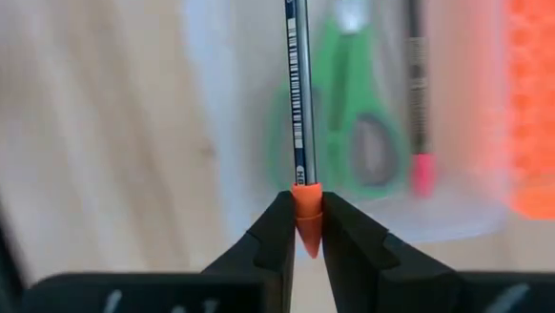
The camera sees point [501, 44] at a depth of sixteen centimetres.
The distance between the camera and point [42, 168] comes out to seventeen centimetres.
Taking depth into account, point [216, 28] and point [81, 183] are eleven centimetres apart.
Measured in 3D, the distance from point [501, 44] to point [240, 135] is fifteen centimetres.
The photo places point [216, 28] at a depth of sixteen centimetres.
The range from the camera to point [59, 97] is seventeen centimetres.
